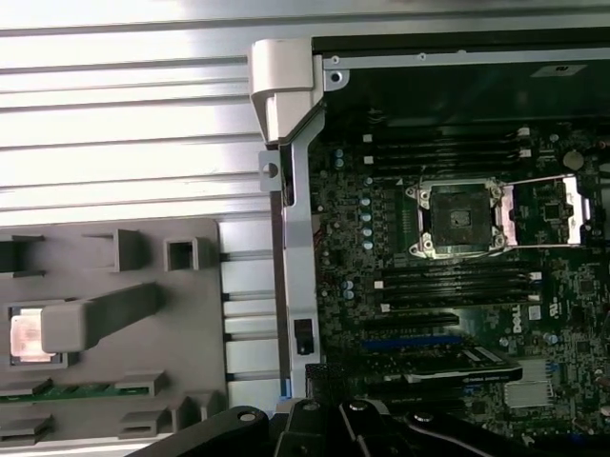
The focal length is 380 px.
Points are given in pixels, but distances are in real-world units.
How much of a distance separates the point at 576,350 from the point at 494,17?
0.347 meters

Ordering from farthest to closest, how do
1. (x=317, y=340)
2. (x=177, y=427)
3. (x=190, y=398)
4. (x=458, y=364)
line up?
(x=190, y=398), (x=177, y=427), (x=458, y=364), (x=317, y=340)

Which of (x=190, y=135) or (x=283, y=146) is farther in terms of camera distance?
(x=190, y=135)

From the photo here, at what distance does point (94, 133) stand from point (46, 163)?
57 mm

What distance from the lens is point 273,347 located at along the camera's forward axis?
0.375m

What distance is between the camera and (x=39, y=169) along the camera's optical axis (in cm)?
37.7

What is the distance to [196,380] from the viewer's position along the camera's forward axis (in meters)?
0.368

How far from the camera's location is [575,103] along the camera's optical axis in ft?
1.058

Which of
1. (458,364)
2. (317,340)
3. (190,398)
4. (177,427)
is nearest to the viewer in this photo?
(317,340)

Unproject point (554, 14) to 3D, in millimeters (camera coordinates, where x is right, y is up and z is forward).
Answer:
(264, 229, 393)

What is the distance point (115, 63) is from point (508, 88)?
36.3 centimetres

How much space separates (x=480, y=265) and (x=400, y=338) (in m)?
0.104

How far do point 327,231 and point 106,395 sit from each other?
0.252 meters

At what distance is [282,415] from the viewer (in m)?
0.113

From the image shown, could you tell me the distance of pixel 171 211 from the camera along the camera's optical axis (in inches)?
14.89

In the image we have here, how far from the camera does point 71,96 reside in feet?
1.246

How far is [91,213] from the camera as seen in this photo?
37.7 centimetres

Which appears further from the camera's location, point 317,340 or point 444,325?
point 444,325

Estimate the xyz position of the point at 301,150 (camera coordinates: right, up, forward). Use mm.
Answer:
(-1, 49, 226)

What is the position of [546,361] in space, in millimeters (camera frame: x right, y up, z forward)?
(233, -123, 357)

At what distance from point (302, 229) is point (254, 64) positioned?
0.327 feet

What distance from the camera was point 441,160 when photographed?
0.362 meters
